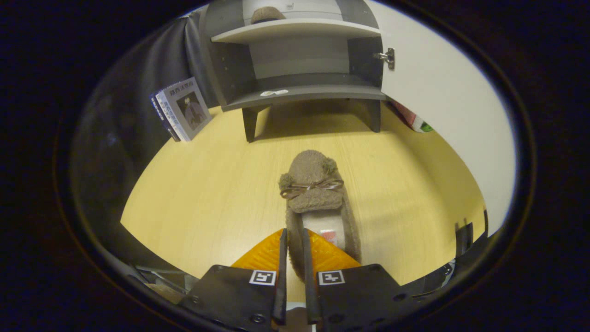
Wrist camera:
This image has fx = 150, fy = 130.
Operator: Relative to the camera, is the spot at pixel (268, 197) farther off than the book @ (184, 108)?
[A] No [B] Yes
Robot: [A]
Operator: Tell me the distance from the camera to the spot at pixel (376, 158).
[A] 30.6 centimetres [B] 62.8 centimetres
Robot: [A]
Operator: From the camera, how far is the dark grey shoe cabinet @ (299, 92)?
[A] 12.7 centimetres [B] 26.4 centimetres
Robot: [B]
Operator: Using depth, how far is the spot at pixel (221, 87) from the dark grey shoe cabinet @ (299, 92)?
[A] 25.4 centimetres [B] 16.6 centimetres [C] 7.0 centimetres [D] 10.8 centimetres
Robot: [B]
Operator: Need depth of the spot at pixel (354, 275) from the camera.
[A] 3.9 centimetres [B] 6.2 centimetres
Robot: [B]
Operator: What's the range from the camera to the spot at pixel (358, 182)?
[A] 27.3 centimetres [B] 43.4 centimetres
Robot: [A]
